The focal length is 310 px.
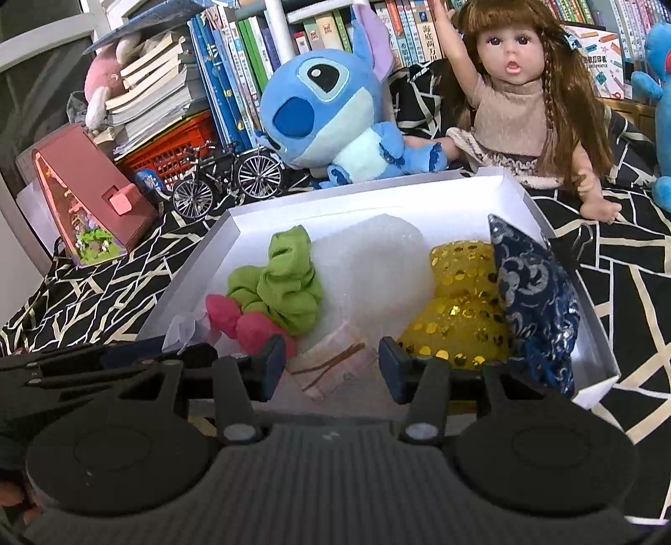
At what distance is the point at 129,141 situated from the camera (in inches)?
16.65

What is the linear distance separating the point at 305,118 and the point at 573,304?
0.273 meters

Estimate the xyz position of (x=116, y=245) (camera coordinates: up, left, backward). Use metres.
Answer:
(0.037, 0.358, -0.431)

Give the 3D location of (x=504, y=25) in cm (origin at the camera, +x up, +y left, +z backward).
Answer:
(21.6, -15.3, -18.2)

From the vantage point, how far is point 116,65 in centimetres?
37.9

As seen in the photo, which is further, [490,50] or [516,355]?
[490,50]

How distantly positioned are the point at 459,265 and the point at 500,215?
0.376 ft

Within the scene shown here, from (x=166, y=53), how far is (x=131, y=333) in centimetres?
42.3

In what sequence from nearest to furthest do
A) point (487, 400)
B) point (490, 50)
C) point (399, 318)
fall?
point (487, 400)
point (399, 318)
point (490, 50)

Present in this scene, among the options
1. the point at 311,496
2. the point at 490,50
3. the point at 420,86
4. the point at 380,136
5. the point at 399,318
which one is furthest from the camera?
the point at 420,86

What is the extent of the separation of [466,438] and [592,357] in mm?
128

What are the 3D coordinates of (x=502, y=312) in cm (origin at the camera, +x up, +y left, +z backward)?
(-2.2, -8.6, -14.0)

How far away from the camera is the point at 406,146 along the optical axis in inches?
11.92

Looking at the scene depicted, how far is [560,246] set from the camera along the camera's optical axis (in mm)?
165

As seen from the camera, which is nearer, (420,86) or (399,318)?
(399,318)

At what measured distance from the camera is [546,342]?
0.109 meters

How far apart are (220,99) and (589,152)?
47.6 centimetres

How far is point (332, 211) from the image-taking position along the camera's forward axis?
0.312 meters

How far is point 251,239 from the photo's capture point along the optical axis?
0.334 meters

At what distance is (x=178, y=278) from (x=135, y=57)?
46.2 centimetres

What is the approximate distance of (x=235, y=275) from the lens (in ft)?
0.743

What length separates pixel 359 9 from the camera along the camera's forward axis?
26.4 cm

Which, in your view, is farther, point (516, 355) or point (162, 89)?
point (162, 89)
